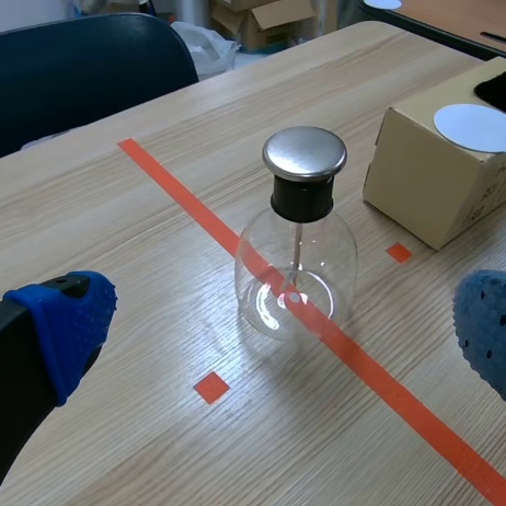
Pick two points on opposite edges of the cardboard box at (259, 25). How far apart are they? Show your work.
Physical span ≈ 41.8 cm
Opposite edges: (216, 27), (299, 24)
Span in the image = √((299 - 216)² + (27 - 24)²) = 83 px
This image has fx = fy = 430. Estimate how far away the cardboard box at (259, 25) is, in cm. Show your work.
Depth = focal length × physical span / span in the image = 430 × 41.8 / 83 = 216.6 cm
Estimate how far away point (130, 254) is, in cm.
40.3
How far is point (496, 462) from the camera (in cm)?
28.6
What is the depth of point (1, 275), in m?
0.388
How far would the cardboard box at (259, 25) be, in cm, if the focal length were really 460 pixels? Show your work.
Depth = focal length × physical span / span in the image = 460 × 41.8 / 83 = 231.7 cm
